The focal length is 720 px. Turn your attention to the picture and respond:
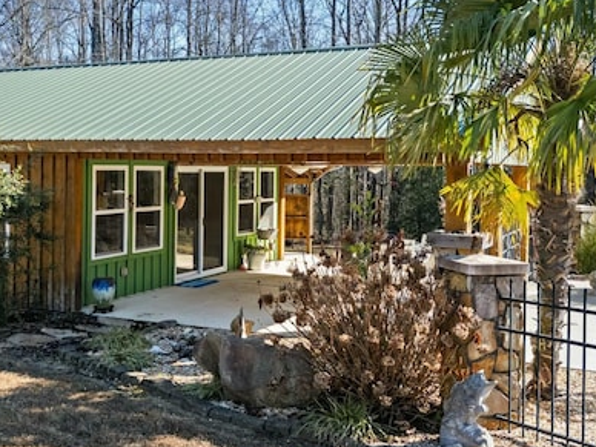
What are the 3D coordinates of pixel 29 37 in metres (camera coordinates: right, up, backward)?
(-8.88, 6.16, -23.44)

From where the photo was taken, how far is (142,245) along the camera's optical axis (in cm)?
1044

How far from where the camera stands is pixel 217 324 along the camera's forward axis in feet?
27.3

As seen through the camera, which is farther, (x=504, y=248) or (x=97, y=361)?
(x=504, y=248)

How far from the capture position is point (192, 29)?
2319 cm

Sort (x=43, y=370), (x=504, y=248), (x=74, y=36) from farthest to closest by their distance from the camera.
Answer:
(x=74, y=36) > (x=504, y=248) > (x=43, y=370)

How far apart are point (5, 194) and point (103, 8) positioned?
1648 cm

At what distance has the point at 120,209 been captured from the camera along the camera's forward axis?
9.86 meters

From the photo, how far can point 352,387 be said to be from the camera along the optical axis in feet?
17.2

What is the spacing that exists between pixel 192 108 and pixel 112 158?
4.34 ft

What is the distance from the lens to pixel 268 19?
75.5 feet

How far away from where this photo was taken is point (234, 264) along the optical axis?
13097 mm

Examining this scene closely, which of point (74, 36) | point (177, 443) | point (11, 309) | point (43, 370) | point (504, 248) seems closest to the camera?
point (177, 443)

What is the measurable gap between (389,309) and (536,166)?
139 cm

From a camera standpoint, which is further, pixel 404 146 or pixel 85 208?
pixel 85 208

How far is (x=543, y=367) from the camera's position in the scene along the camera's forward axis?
19.4 feet

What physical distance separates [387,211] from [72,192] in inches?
431

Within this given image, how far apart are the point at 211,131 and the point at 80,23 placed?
1749 cm

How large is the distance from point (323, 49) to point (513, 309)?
6824 millimetres

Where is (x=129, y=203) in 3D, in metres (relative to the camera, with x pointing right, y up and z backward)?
(-2.36, 0.28, -10.03)

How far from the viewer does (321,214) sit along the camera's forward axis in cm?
2099

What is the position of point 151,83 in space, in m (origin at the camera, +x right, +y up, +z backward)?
(-2.23, 2.12, -10.86)
